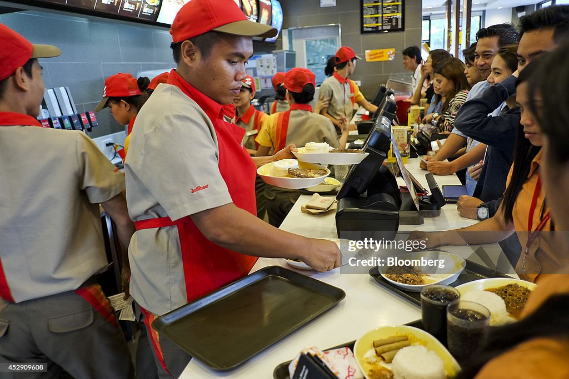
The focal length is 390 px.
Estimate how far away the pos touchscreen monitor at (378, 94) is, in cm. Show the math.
Edges: (385, 85), (374, 105)
Real size ≈ 31.3 cm
Size in the image = √((385 − 374)² + (105 − 85)²) = 23 px
Depth = focal length × real size ÷ size in the image = 390 × 31.3 ÷ 23 = 530.7 cm
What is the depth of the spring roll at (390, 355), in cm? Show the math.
Edges: (381, 356), (399, 350)
Real size ≈ 4.3 cm
Size in the image = √((399 − 381)² + (356 − 350)²) = 19 px
Depth = focal length × real size ÷ size in the image = 390 × 4.3 ÷ 19 = 88.3 cm
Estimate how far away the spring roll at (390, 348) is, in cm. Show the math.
Edges: (376, 351), (409, 342)
Real size ≈ 8.1 cm
Size in the image = √((409 − 376)² + (351 − 342)²) = 34 px
Depth = focal length × real size ÷ size in the image = 390 × 8.1 ÷ 34 = 92.9 cm
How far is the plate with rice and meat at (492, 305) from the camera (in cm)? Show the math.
Edges: (455, 287), (535, 287)
Real size ≈ 21.9 cm
Size in the image = 535 − 455 = 80 px
Depth = focal length × real size ÷ size in the image = 390 × 21.9 ÷ 80 = 106.8 cm
